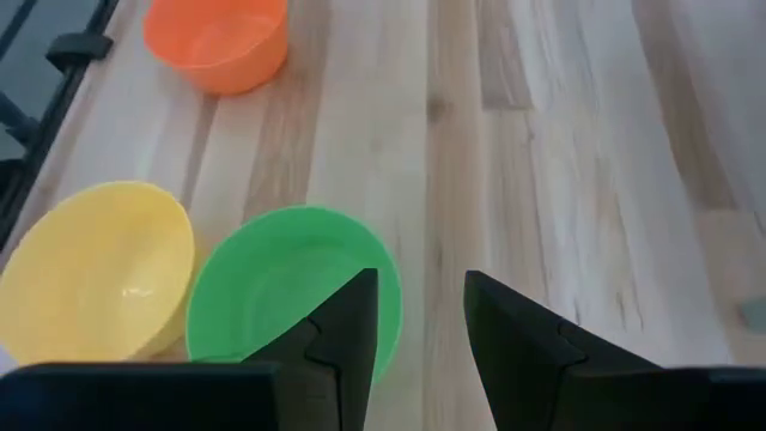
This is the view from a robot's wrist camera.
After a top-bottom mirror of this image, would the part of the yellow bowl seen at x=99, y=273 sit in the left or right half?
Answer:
left
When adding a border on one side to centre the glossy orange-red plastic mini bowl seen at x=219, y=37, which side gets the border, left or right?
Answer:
left
